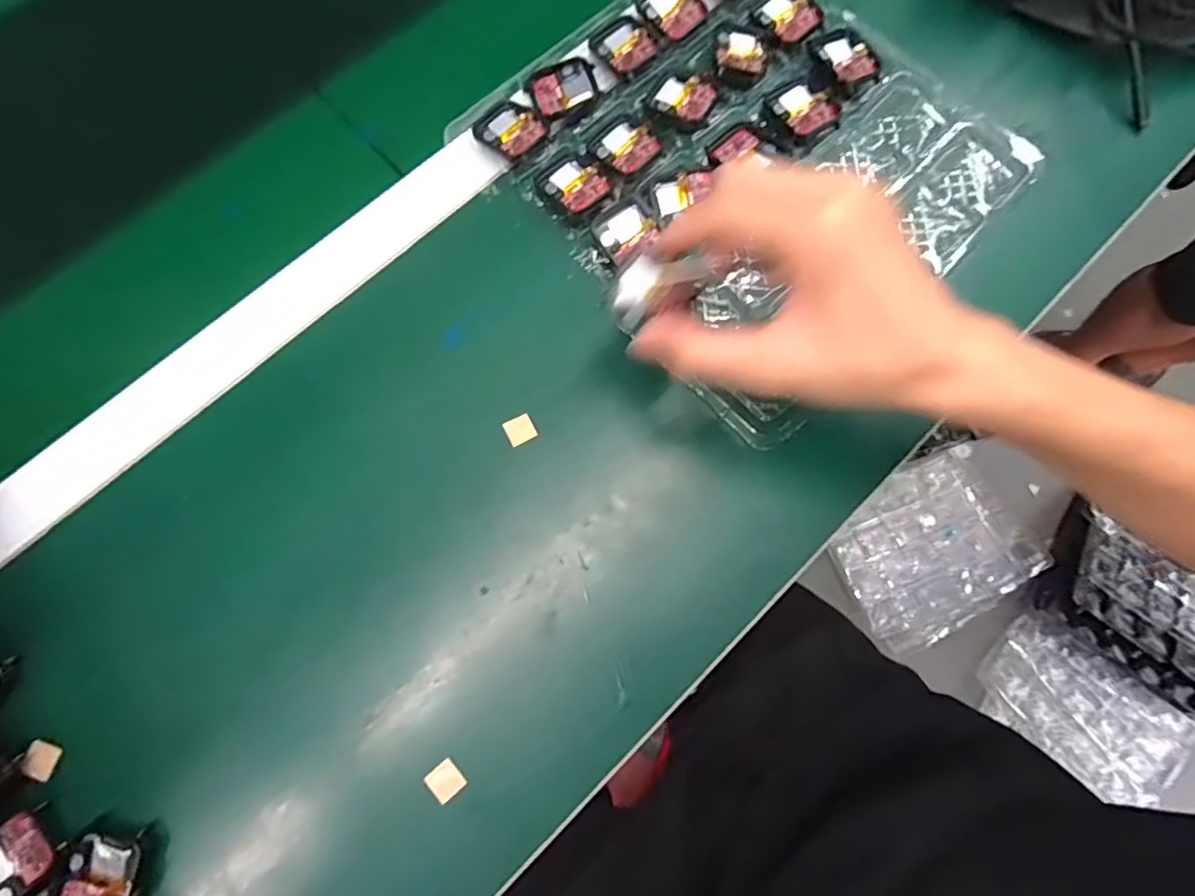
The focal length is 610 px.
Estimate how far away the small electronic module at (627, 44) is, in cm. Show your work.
Opposite edges: (604, 29), (640, 72)
Physical span: about 3.7 cm
Span in pixels = sqrt((640 - 604)^2 + (72 - 29)^2) = 56 px
Depth = focal length * physical span / span in pixels = 610 * 3.7 / 56 = 40.3 cm
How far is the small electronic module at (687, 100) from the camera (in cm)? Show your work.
Opposite edges: (660, 84), (709, 112)
Physical span: about 3.6 cm
Span in pixels = sqrt((709 - 660)^2 + (112 - 84)^2) = 56 px
Depth = focal length * physical span / span in pixels = 610 * 3.6 / 56 = 39.2 cm
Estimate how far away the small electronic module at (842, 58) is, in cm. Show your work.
Opposite edges: (826, 35), (868, 81)
Physical span: about 4.1 cm
Span in pixels = sqrt((868 - 826)^2 + (81 - 35)^2) = 62 px
Depth = focal length * physical span / span in pixels = 610 * 4.1 / 62 = 40.3 cm
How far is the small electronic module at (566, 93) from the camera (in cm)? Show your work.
Opposite edges: (526, 91), (592, 68)
Physical span: about 4.5 cm
Span in pixels = sqrt((592 - 526)^2 + (91 - 68)^2) = 70 px
Depth = focal length * physical span / span in pixels = 610 * 4.5 / 70 = 39.2 cm
